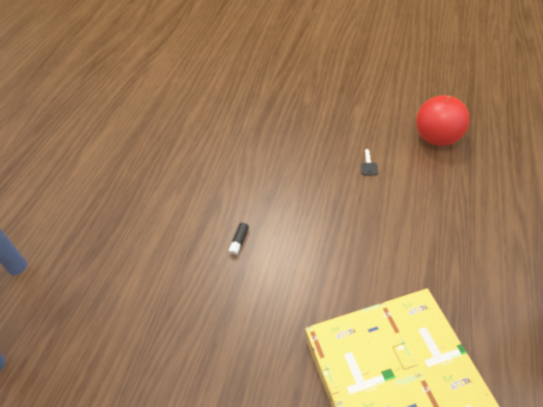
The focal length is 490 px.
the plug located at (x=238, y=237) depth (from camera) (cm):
68.7
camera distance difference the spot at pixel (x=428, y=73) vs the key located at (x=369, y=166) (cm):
15.4
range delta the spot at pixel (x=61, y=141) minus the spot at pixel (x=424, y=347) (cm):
31.4
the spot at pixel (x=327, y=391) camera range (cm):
54.8
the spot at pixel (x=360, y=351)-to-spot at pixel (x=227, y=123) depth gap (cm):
31.6
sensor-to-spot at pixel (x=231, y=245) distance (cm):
68.3
